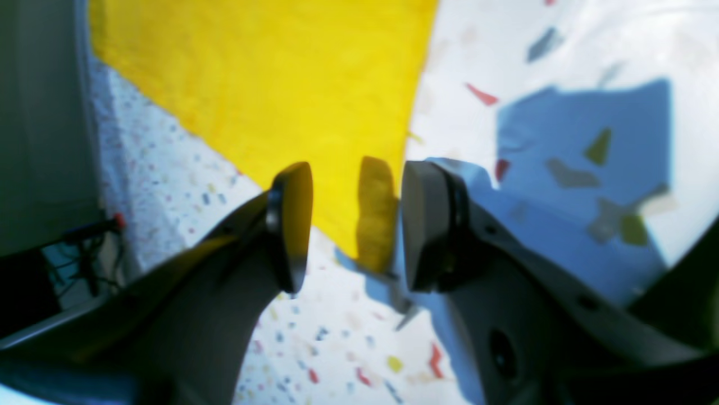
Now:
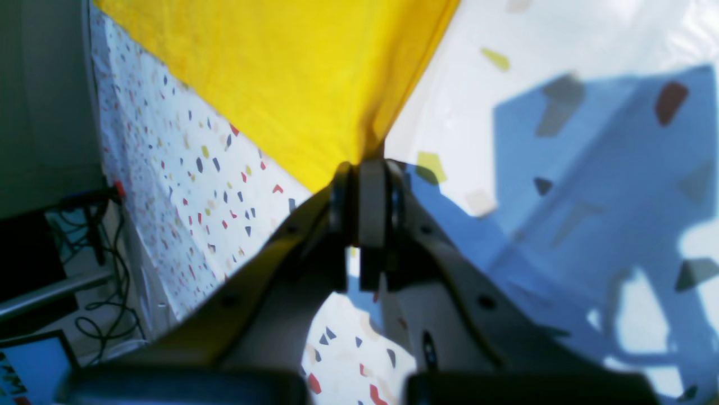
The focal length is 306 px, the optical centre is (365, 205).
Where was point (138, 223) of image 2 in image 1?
[139, 251]
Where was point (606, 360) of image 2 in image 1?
hidden
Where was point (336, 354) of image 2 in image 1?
[337, 350]
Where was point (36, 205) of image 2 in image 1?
[37, 241]
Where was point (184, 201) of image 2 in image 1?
[191, 230]
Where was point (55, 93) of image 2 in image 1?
[56, 133]
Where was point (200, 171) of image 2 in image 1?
[206, 204]
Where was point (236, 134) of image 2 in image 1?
[240, 175]
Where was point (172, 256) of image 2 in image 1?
hidden
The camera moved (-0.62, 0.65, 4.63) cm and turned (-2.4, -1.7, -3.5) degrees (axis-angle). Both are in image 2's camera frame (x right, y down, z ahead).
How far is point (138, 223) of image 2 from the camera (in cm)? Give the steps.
In image 1: (139, 251)
Lens distortion: small
Without the rotation = (139, 251) rotated by (2.4, 1.7, 3.5) degrees = (152, 224)
Shift in x = 152 − 138 = 14 px
Pixels from centre = 152 − 365 = -213 px
Depth = (focal length × move right − pixels from centre × move ahead) ÷ shift = (306 × (-0.62) − (-213) × 4.63) ÷ 14 = (-189.72 − (-986.19)) ÷ 14 = 796.47 ÷ 14 = 56.9 cm
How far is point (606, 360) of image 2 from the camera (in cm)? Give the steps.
In image 1: hidden, so can't triangulate
Depth by eye ≈ 8.4 cm
